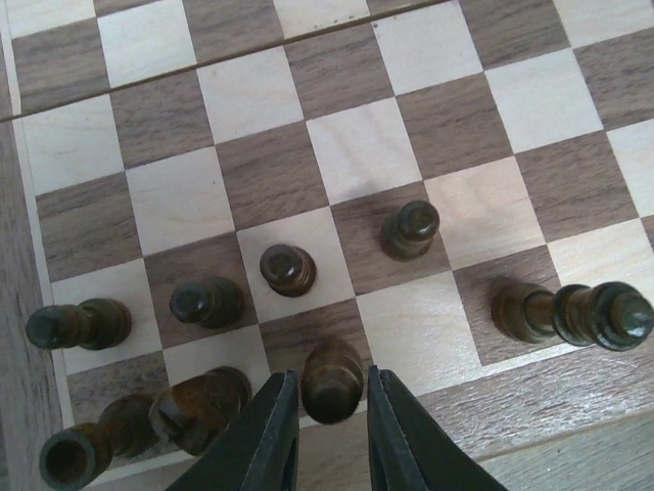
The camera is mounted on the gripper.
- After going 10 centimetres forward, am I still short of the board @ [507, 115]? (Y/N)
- N.
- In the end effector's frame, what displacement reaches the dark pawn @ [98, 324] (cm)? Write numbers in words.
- Left by seven centimetres, then up by one centimetre, then forward by two centimetres.
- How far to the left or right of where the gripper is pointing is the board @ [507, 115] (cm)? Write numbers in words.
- Right by six centimetres.
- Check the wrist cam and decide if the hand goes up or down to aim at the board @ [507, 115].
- Up.
